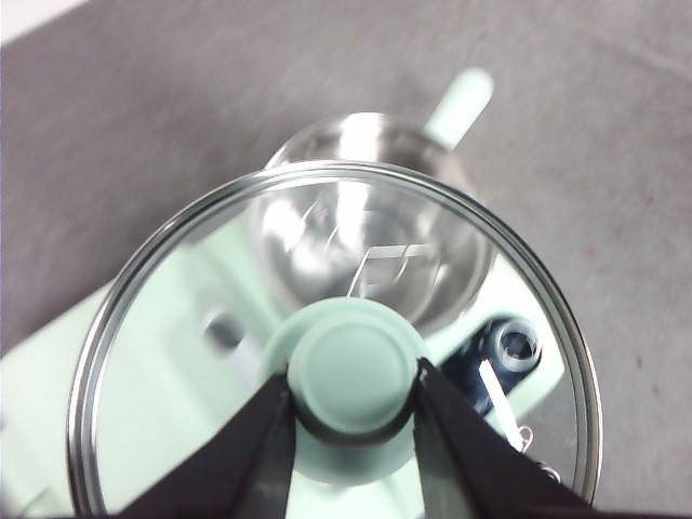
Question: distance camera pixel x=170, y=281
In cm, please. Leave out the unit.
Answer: 33.2

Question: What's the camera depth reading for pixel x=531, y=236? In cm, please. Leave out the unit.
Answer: 46.5

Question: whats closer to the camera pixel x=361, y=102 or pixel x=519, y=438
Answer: pixel x=519, y=438

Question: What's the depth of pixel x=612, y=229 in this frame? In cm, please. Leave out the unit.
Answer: 47.3

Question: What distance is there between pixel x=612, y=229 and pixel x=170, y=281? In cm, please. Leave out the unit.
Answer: 40.0

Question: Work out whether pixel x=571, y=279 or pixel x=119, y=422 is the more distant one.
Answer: pixel x=571, y=279

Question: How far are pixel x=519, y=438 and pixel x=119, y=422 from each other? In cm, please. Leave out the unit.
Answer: 30.0

